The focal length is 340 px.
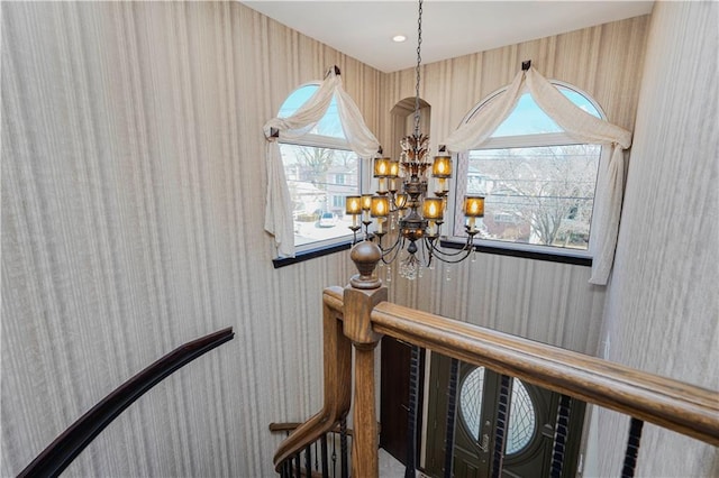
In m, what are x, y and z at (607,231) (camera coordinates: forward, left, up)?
(2.77, -2.04, 0.06)

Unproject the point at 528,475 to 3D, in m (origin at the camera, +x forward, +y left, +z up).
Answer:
(3.81, -1.92, -2.68)

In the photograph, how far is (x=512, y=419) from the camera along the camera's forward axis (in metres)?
3.83

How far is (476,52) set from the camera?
336 centimetres

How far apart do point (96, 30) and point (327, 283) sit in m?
2.66

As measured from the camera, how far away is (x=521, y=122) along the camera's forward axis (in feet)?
11.0

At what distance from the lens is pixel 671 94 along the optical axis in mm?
1361

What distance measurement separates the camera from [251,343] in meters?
2.90

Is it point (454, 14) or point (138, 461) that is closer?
point (138, 461)

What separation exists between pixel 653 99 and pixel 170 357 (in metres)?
3.25

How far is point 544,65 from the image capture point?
10.1ft

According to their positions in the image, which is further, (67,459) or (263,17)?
(263,17)

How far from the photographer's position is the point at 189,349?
2.33 meters

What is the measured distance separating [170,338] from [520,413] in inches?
145

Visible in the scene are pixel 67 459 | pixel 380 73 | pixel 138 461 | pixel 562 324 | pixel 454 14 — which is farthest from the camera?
pixel 380 73

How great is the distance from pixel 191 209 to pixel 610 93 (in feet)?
11.3

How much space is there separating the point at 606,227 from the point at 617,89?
1.15 metres

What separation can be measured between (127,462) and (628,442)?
2534 millimetres

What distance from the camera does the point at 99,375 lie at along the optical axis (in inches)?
71.6

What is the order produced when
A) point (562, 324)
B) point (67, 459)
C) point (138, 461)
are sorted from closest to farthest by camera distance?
1. point (67, 459)
2. point (138, 461)
3. point (562, 324)

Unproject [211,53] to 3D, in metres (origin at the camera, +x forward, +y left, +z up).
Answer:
(2.33, 1.02, 1.29)

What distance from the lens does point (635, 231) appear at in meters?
1.83

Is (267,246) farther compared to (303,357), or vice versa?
(303,357)
